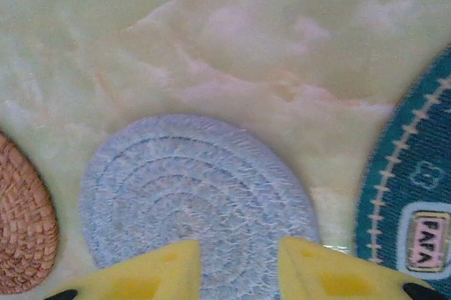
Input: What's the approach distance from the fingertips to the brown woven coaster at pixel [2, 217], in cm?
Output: Approx. 5.6 centimeters.
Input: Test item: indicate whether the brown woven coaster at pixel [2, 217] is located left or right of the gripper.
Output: Left.
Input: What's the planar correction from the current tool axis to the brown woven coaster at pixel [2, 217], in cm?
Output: Left by 11.7 centimeters, down by 3.5 centimeters.
